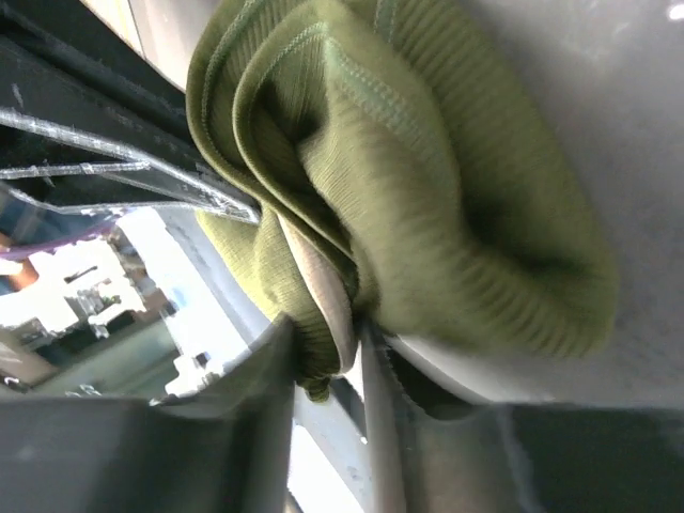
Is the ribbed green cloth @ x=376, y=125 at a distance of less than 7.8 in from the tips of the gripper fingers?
Yes
